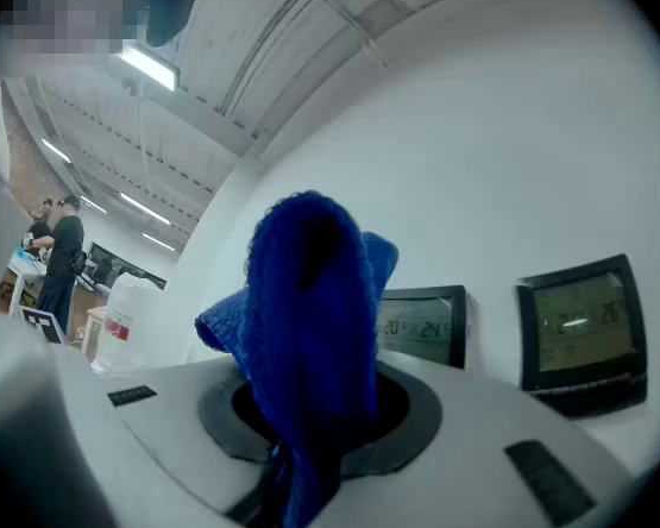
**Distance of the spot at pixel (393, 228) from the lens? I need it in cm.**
Depth: 18.6 centimeters.

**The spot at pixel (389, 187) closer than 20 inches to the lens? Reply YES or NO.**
YES

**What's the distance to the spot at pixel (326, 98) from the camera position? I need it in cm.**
Approximately 84.3 centimeters.

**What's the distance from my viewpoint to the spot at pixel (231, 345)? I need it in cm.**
That's 6.4 centimeters.

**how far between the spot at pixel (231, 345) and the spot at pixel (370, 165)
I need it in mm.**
Approximately 311 millimeters.

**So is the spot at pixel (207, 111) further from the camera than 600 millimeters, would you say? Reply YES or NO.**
YES

